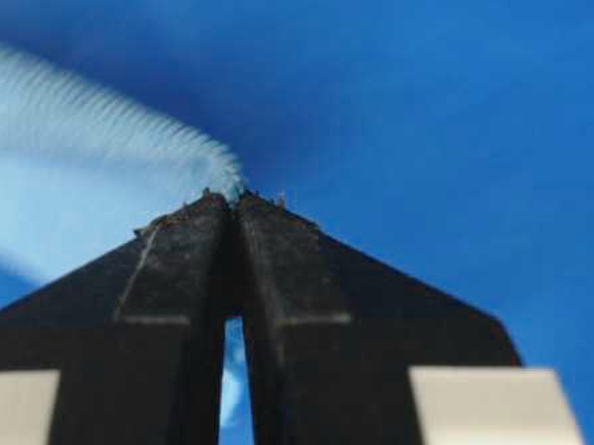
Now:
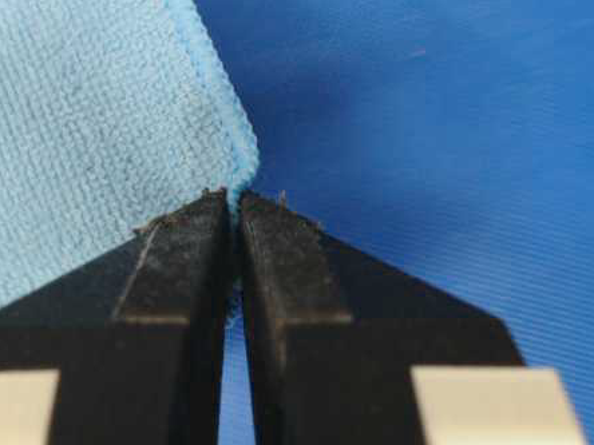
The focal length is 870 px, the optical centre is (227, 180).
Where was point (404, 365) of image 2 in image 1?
on the gripper
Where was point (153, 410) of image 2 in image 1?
on the gripper
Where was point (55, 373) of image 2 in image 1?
on the gripper
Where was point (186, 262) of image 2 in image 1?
on the gripper
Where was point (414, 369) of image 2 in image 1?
on the gripper
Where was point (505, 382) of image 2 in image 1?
on the gripper
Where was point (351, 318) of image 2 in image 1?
on the gripper
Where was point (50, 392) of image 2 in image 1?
on the gripper
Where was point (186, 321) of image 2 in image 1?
on the gripper
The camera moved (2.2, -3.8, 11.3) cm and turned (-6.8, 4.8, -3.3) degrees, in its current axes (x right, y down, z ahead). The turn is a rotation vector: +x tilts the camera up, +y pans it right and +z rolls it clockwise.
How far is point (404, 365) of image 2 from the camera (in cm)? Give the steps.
Same point in image 1: it moves with the camera, so can't triangulate
Estimated depth ≈ 8.0 cm
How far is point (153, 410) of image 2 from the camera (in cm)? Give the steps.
Same point in image 1: it moves with the camera, so can't triangulate
Estimated depth ≈ 7.7 cm
